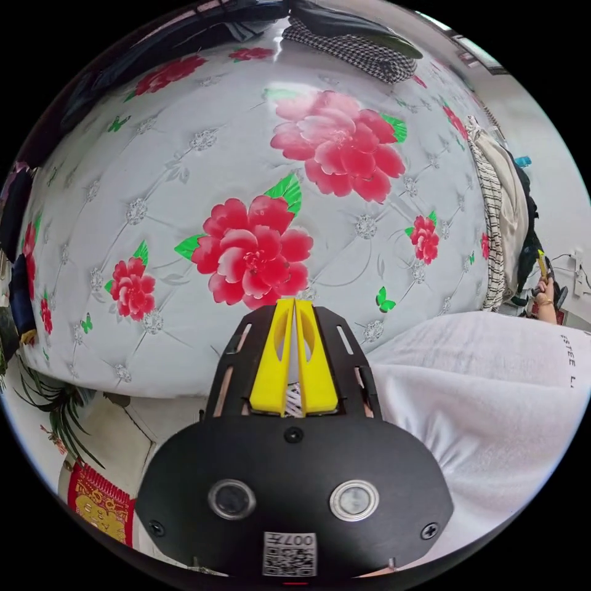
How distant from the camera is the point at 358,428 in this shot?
0.05 meters
